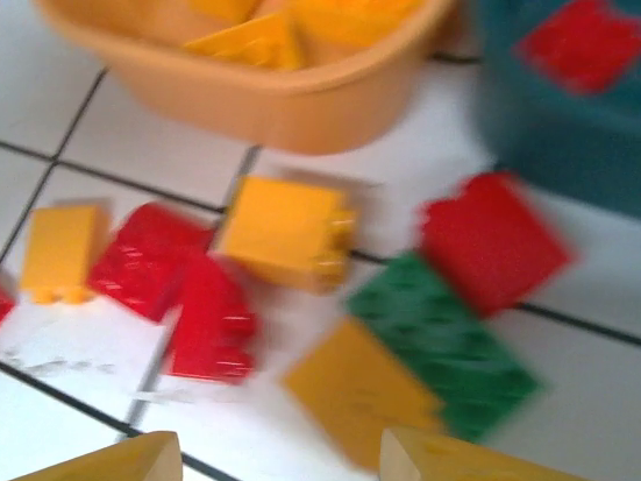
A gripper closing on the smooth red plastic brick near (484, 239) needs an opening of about 3.3 cm.
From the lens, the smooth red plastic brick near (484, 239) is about 14.7 cm away.
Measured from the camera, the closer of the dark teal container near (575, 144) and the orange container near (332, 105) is the dark teal container.
